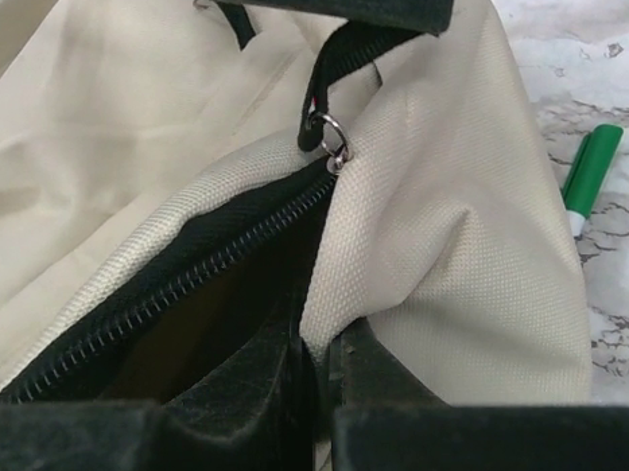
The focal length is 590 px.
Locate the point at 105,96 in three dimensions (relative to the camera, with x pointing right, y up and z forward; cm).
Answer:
(-9.9, 6.6, 28.1)

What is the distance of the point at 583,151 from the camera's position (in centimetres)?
24.1

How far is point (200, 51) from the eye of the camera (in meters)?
0.277

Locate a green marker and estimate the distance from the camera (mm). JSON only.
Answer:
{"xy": [590, 170], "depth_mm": 234}

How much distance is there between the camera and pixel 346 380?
0.086 m

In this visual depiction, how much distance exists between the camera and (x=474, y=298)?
0.140 meters

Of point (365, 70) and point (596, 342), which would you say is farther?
point (596, 342)

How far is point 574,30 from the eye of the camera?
10.52 inches

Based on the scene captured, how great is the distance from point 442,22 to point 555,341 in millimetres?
88

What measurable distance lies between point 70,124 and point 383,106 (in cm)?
19.7

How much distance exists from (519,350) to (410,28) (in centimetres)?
8.8

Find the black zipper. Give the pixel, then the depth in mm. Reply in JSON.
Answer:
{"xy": [162, 292], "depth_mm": 114}

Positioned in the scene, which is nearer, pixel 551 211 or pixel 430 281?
pixel 430 281

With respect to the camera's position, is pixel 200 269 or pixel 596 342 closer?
pixel 200 269

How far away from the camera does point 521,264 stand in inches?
5.69

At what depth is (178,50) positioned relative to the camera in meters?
0.278

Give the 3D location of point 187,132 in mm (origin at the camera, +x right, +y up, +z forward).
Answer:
(-59, 48, 277)

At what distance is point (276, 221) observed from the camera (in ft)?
0.398

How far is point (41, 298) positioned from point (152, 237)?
0.657ft
